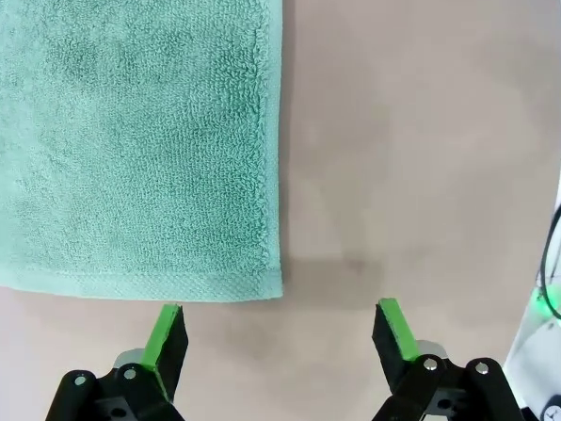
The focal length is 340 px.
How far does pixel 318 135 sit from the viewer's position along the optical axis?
13.9cm

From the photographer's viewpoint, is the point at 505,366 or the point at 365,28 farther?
the point at 505,366

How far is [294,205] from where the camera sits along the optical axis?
0.149 metres

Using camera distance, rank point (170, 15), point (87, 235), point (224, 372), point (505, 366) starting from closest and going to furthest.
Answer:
1. point (170, 15)
2. point (87, 235)
3. point (224, 372)
4. point (505, 366)

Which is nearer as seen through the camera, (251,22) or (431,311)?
(251,22)

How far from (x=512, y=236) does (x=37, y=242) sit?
0.261 meters

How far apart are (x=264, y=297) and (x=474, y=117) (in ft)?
0.432

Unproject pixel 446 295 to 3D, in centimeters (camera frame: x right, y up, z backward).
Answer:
(8.8, -4.5, -16.3)

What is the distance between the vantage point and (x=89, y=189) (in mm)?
149

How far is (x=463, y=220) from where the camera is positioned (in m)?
0.150

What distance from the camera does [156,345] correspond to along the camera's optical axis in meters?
0.104

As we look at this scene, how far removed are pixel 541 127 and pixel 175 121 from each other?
17.6 cm

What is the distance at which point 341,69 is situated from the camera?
0.130m

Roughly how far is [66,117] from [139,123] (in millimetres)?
41

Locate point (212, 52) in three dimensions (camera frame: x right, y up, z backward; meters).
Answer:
(-0.028, 0.065, -0.128)

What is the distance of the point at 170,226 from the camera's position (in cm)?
15.4

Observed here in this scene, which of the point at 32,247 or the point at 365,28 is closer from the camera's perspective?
the point at 365,28

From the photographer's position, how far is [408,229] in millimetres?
152

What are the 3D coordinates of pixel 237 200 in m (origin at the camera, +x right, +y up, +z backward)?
(-0.019, 0.005, -0.149)

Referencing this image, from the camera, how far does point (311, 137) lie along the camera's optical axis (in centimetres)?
14.0

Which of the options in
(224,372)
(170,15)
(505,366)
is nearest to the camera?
(170,15)

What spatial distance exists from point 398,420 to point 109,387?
0.084 meters
